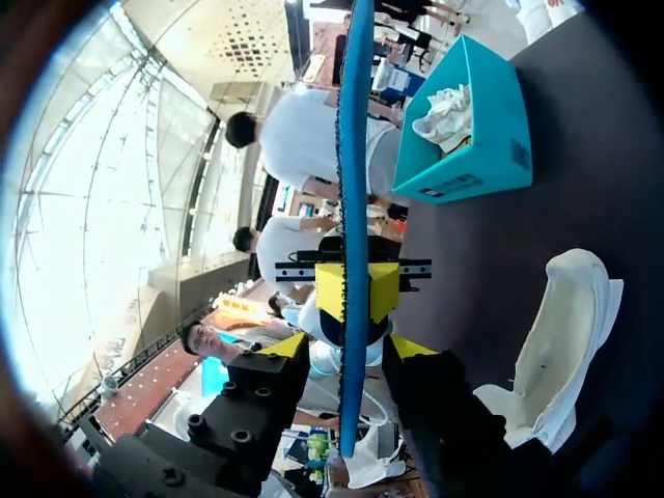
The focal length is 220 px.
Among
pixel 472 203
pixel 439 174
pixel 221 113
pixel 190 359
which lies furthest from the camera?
pixel 221 113

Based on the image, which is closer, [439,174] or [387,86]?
[439,174]

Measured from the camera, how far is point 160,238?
367.6 cm

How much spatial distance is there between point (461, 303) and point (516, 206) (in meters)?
0.225

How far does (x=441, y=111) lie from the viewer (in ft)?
1.279

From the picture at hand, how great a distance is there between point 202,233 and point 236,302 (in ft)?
7.275

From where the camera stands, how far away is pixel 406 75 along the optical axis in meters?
2.096

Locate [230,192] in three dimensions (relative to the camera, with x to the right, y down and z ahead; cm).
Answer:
(-354.3, -191.3, 579.5)

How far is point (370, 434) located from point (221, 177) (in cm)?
663.9

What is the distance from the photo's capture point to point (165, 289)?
3.899 metres

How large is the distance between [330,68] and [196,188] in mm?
4818

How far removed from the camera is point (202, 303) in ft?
17.179

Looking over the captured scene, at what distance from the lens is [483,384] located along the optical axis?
0.267 meters

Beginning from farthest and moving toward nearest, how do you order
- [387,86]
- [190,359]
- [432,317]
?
[190,359] → [387,86] → [432,317]

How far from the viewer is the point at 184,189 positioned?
4143mm

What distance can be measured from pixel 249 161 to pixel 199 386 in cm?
602.7

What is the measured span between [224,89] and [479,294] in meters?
6.863

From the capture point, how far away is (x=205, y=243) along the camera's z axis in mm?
5267

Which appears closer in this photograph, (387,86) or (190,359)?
(387,86)

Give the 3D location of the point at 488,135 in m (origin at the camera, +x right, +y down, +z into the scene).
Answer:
(0.197, -0.168, 0.225)

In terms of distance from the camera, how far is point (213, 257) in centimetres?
561.6

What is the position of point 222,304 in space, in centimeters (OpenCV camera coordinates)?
(-306.4, 121.2, 465.6)

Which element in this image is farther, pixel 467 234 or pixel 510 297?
pixel 467 234
